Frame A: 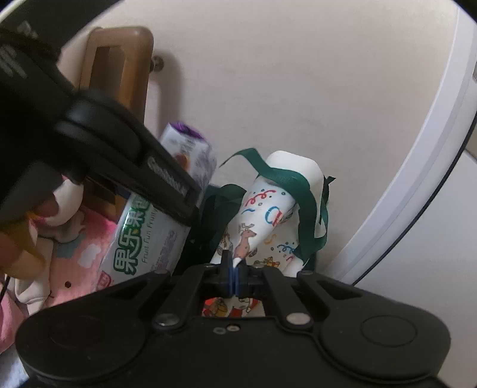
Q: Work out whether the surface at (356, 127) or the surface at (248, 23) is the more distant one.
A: the surface at (356, 127)
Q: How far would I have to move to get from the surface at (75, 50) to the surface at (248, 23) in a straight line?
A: around 370 mm
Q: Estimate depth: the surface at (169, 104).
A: around 427 mm
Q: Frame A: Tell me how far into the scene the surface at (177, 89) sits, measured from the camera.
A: around 402 mm
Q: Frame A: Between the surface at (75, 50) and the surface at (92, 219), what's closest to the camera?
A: the surface at (75, 50)
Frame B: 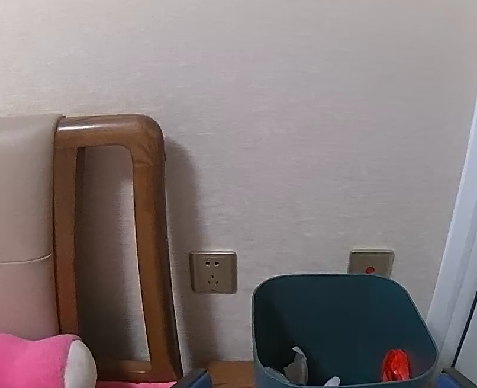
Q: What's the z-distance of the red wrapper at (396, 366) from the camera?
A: around 542 mm
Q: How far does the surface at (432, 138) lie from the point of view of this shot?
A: around 669 mm
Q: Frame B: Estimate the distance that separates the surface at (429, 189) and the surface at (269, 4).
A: around 402 mm
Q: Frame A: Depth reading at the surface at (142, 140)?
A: around 105 mm
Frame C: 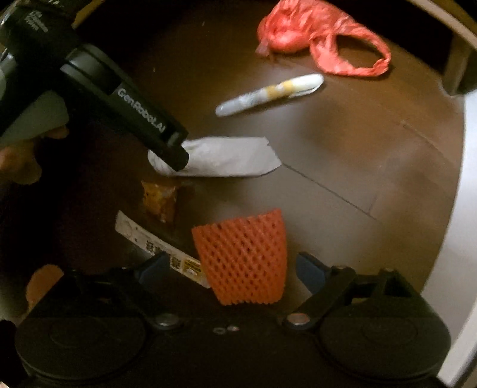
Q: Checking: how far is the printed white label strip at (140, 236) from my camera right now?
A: around 275 mm
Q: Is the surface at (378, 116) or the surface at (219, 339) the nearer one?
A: the surface at (219, 339)
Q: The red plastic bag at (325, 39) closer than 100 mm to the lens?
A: no
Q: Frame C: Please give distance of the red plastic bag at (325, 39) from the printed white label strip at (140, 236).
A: around 374 mm
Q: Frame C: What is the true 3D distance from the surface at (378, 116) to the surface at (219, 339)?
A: around 296 mm
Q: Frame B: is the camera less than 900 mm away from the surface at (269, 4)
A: yes
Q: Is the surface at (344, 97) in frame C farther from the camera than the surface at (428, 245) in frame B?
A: no
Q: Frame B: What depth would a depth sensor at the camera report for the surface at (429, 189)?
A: around 707 mm
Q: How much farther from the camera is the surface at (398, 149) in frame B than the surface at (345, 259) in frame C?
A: 464 mm
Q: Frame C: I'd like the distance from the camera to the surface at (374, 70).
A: around 225 mm
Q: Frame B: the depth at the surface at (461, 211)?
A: around 705 mm
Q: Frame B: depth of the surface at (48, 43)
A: around 613 mm
